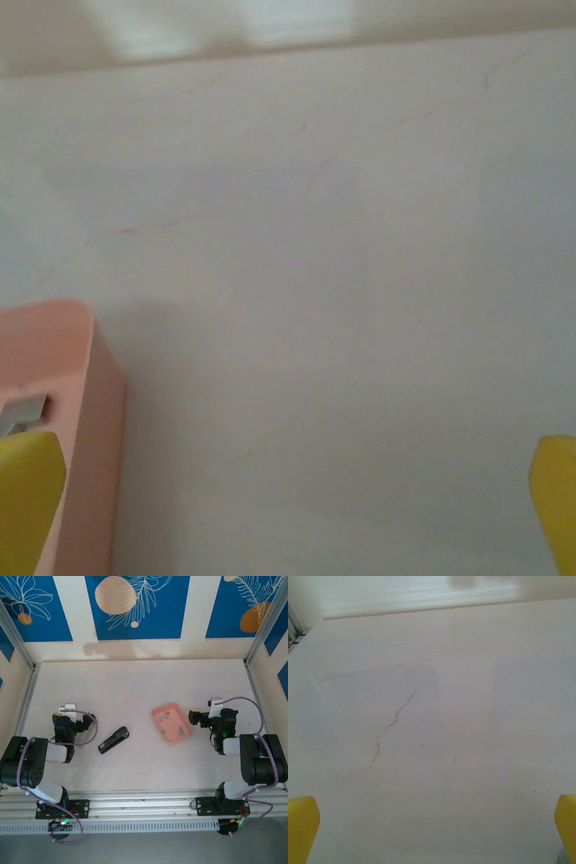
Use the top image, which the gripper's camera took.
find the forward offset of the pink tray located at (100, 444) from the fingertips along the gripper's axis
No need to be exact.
6 cm
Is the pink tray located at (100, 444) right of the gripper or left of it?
left
